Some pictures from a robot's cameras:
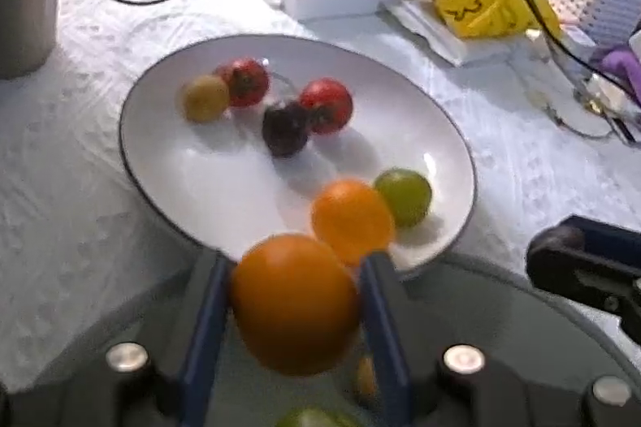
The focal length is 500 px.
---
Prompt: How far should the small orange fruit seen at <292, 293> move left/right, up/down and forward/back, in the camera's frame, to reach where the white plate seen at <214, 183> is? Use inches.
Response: 1.4 left / 0.6 up / 5.0 forward

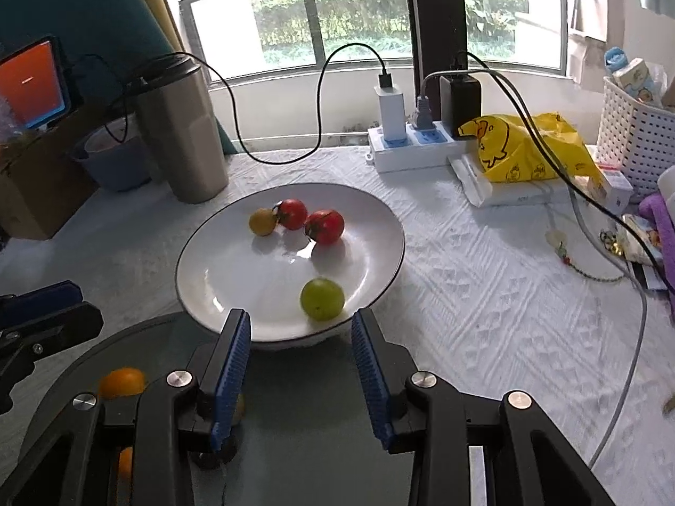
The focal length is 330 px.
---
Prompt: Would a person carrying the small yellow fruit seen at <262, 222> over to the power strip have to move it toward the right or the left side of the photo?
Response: right

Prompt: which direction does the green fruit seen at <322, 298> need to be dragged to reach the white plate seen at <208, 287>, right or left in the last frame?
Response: left

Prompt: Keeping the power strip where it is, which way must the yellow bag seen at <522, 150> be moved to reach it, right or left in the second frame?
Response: left

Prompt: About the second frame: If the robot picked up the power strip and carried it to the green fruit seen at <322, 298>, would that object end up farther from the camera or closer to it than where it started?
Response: closer

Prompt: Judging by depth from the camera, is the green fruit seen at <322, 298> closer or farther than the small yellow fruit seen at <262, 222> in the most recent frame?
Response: closer

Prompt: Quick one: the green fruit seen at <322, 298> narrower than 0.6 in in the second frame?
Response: no

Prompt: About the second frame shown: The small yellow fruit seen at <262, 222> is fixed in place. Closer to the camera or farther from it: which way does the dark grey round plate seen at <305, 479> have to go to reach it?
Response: farther

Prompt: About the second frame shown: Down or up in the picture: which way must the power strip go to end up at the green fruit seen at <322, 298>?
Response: down

